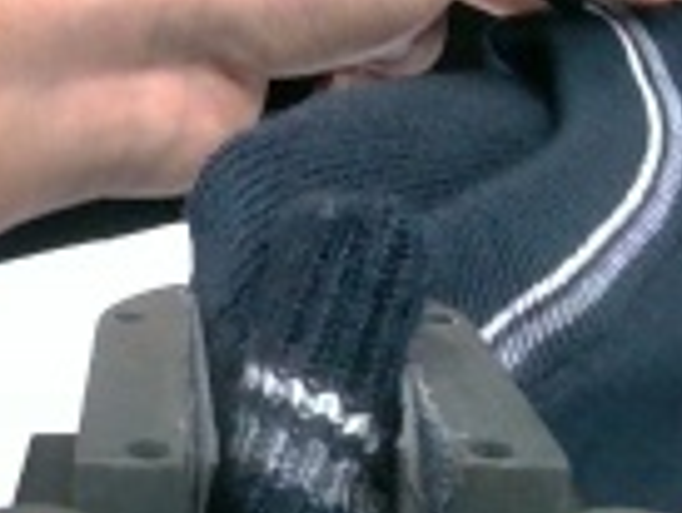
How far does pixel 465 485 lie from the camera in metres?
0.079

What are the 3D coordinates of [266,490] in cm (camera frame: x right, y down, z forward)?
(-0.6, 1.9, 8.8)

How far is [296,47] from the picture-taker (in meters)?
0.182

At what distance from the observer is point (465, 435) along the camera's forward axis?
3.30 inches

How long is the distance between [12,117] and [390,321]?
0.079 meters

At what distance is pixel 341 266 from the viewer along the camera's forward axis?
98 millimetres

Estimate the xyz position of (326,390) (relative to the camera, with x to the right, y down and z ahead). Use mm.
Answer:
(-1, 12, 93)

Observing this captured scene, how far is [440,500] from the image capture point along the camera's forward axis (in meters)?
0.081

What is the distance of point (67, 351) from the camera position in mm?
294

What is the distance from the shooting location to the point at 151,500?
7.7 centimetres

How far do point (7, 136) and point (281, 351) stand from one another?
0.251 ft

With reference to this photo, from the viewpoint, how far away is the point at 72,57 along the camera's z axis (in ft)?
0.508

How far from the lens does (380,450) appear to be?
0.093 m

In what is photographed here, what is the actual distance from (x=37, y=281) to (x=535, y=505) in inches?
10.27

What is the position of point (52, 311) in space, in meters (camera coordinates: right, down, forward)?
(-0.084, 0.016, 0.307)
